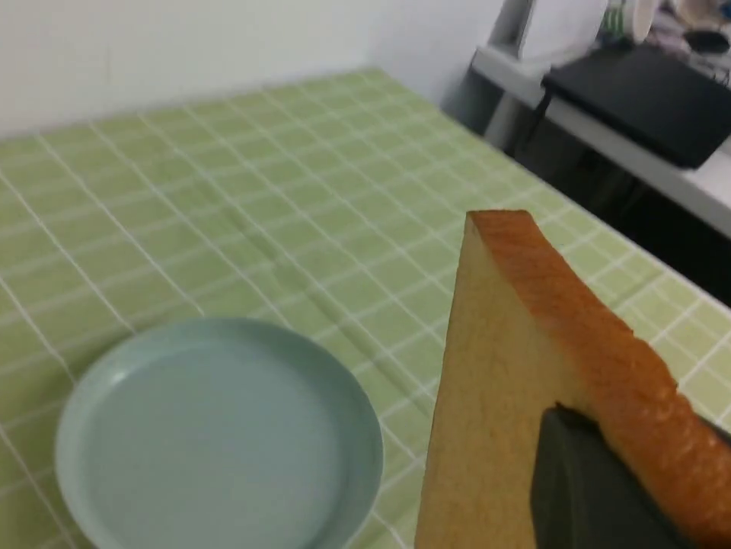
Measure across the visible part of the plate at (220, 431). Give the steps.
True size ≈ 19.1 cm
Edges: (58, 433), (381, 433)
Apparent size = 381 - 58 = 323 px
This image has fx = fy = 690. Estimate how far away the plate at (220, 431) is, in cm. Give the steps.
Depth = focal length × true size / apparent size = 690 × 19.1 / 323 = 40.8 cm
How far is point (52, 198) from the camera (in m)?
0.547
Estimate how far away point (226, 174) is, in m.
0.630
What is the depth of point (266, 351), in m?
0.479
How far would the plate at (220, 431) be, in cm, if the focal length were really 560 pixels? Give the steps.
Depth = focal length × true size / apparent size = 560 × 19.1 / 323 = 33.1 cm
